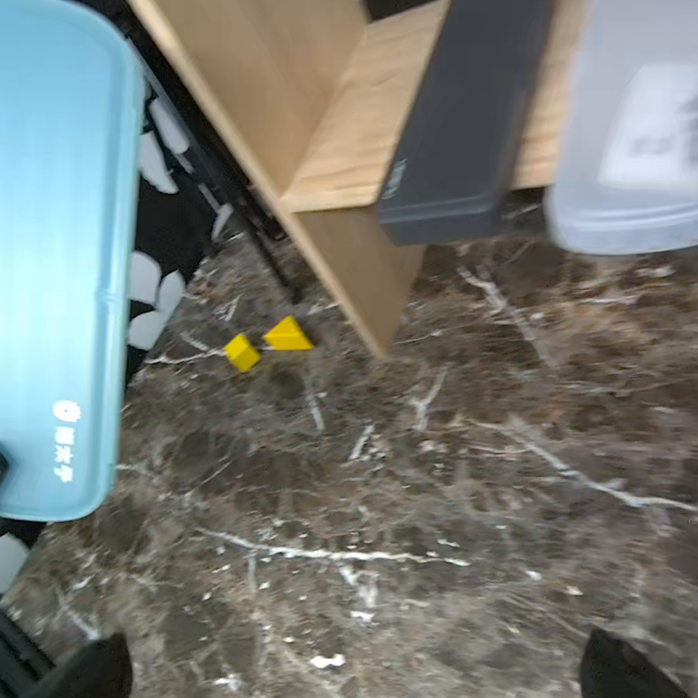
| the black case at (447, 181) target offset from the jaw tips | Right by 1.9 in, up by 2.7 in and forward by 8.0 in |
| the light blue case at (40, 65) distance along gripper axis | 6.4 in |
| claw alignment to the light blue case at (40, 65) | Left by 5.0 in and up by 4.4 in |
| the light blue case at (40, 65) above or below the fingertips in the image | Above |
